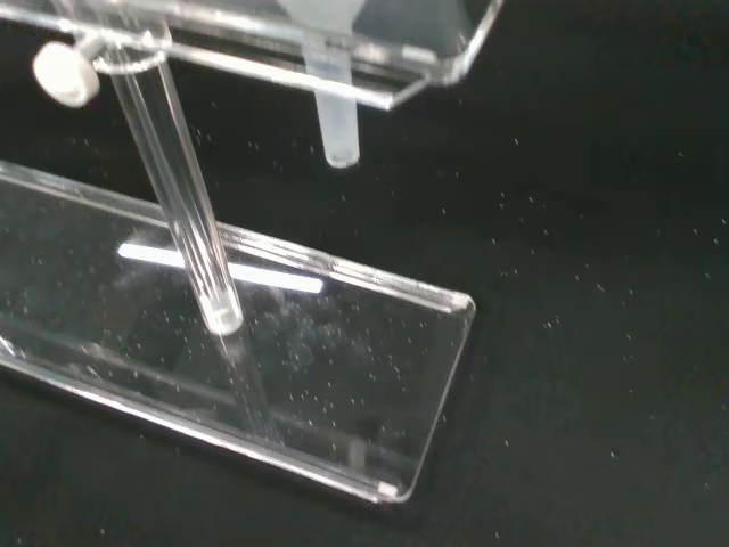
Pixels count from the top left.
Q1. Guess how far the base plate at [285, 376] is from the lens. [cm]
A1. 28.7cm

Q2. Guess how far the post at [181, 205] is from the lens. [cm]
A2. 24.5cm

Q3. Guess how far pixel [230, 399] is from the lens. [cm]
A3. 28.1cm

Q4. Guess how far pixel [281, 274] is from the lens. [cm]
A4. 31.9cm

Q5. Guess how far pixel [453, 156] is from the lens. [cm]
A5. 36.6cm

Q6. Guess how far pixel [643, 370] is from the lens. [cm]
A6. 28.9cm

